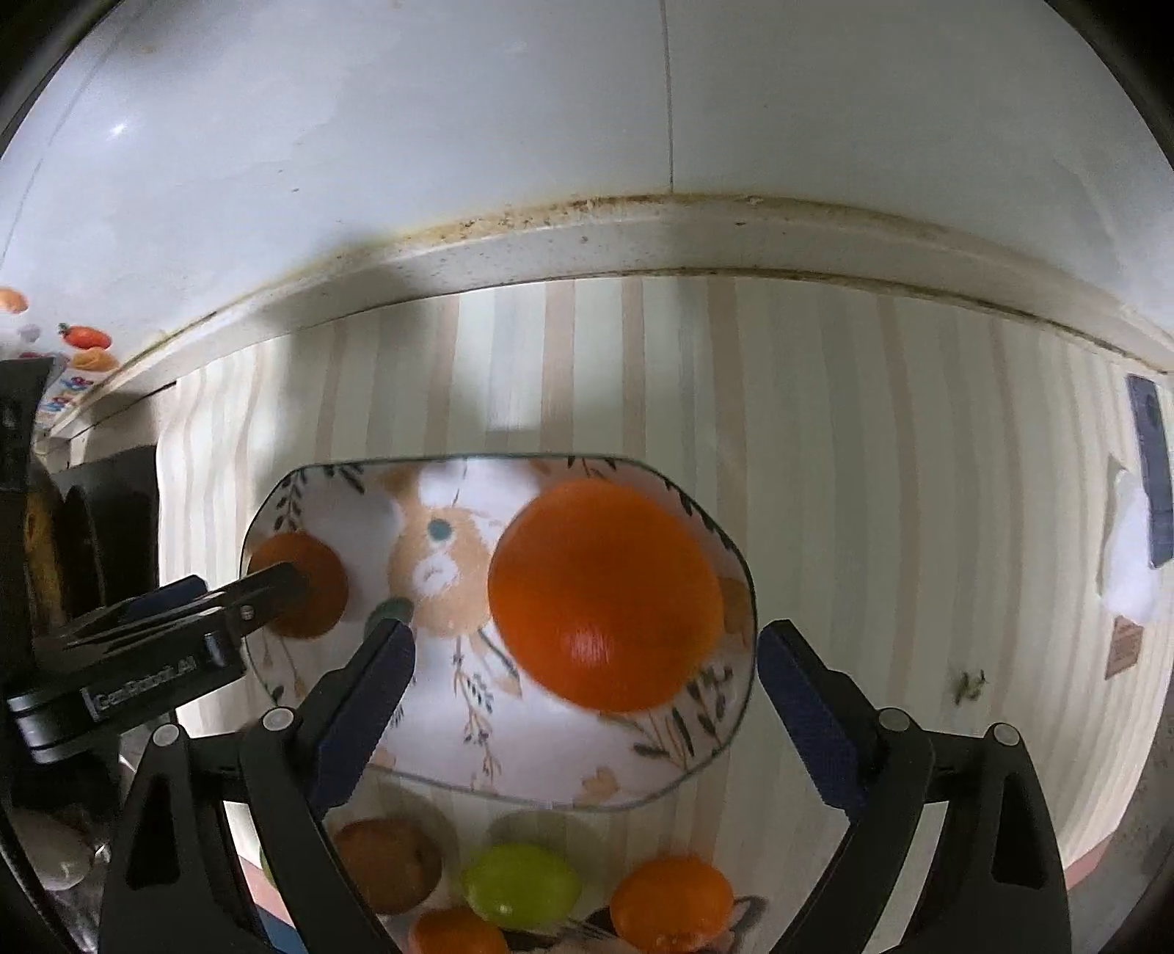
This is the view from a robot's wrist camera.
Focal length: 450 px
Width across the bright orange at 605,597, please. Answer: 3.0 inches
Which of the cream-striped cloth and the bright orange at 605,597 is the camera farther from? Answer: the cream-striped cloth
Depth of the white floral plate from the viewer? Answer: 8.4 inches
